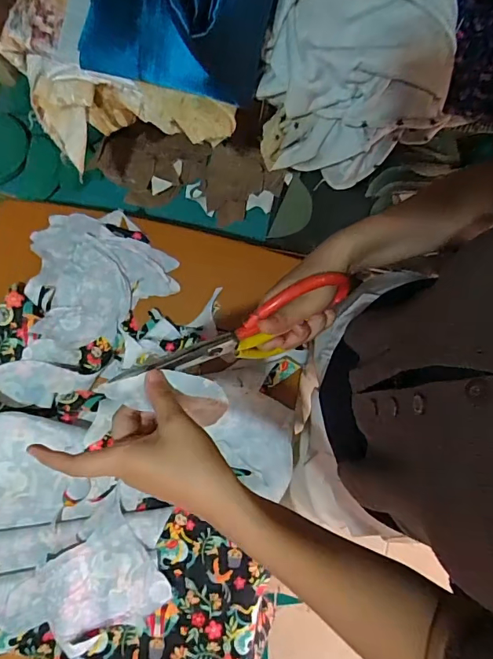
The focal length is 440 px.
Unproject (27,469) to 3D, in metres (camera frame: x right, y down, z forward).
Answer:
(-0.275, 0.176, 0.554)

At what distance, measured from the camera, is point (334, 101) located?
1.437ft

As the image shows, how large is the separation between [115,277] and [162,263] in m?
0.067

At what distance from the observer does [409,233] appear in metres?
0.398

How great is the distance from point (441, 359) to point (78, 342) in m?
0.469

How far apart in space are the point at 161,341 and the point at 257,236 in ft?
0.821

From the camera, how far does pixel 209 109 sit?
46.5cm

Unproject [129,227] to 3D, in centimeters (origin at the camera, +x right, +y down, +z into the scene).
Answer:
(-16.6, -14.4, 62.4)

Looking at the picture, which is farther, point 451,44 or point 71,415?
point 71,415

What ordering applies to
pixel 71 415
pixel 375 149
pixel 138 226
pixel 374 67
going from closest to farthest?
pixel 374 67, pixel 375 149, pixel 71 415, pixel 138 226

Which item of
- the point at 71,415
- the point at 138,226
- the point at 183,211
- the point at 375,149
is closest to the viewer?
the point at 375,149

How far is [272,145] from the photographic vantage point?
0.508m

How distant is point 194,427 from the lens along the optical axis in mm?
316

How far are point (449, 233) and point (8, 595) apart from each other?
624mm

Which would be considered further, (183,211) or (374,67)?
(183,211)

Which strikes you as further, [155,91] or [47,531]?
[47,531]

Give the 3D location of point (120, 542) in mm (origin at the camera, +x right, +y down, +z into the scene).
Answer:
(-150, 253, 526)

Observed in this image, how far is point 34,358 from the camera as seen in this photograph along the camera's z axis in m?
0.569

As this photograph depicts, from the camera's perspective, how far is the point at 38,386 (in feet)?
1.864

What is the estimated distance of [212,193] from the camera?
2.351 feet

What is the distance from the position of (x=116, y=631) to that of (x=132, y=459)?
341 millimetres

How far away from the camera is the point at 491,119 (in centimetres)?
44.4

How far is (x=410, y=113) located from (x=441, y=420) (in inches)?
12.59
